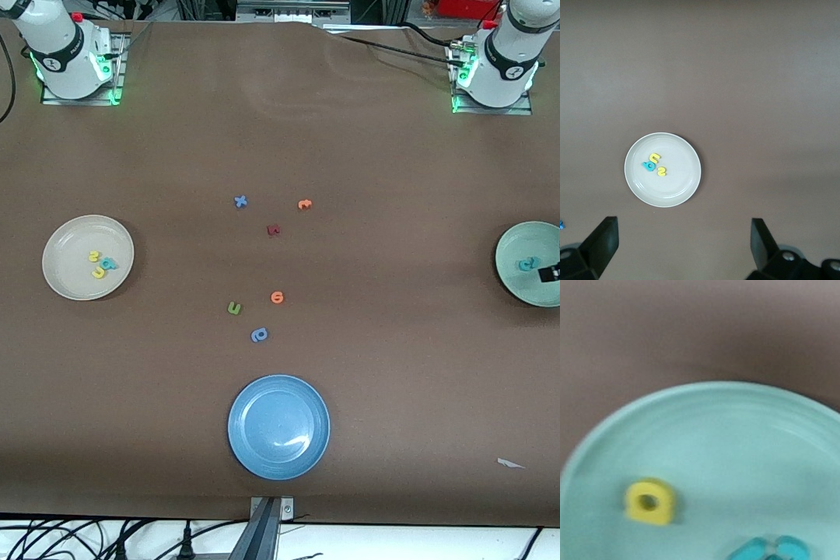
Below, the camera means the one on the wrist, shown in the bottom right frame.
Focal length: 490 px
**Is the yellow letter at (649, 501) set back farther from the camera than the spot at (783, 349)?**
Yes

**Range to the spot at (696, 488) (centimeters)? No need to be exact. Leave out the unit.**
27

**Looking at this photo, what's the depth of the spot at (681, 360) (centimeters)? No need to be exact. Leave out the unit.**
25

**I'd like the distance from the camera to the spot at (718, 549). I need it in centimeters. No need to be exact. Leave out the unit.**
28

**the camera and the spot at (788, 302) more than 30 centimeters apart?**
No

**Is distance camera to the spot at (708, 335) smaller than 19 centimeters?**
No

